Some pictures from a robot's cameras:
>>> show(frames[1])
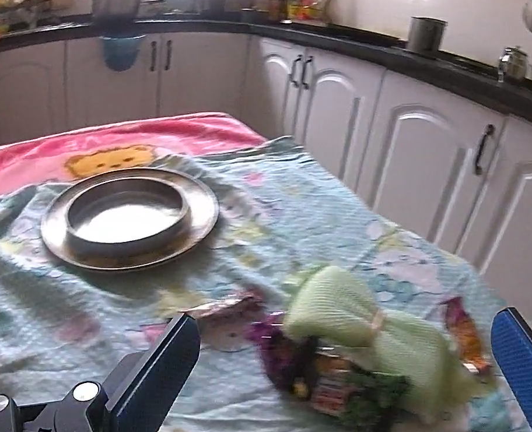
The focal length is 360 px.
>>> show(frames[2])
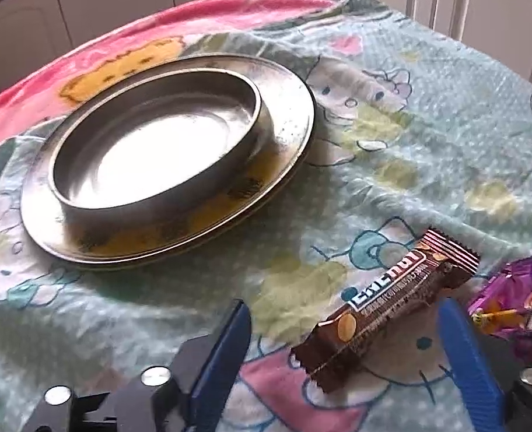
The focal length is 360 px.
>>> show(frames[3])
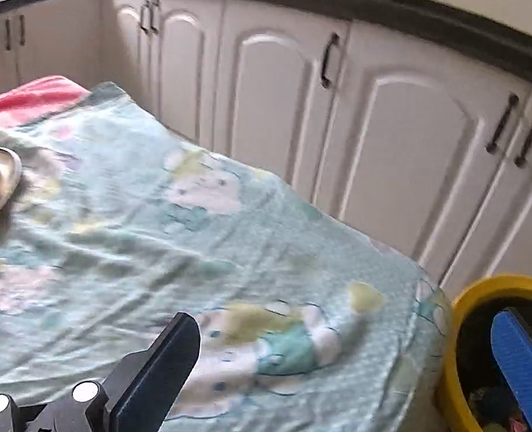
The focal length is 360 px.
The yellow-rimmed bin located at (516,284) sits 0.347 m from the camera.
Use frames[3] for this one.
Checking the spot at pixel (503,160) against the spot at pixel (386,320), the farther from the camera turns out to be the spot at pixel (503,160).
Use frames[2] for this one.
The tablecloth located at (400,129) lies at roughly 0.204 m from the camera.
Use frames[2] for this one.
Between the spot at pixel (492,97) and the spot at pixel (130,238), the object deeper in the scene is the spot at pixel (492,97).
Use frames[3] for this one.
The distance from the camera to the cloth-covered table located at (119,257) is 0.271 m.
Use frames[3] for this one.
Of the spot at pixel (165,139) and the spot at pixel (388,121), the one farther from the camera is the spot at pixel (388,121).
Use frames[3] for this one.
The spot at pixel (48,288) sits 0.239 m from the camera.
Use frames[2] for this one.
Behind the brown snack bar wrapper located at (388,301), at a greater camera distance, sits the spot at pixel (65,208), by 0.048 m.
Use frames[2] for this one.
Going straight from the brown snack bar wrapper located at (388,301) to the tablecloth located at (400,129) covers 0.123 m.
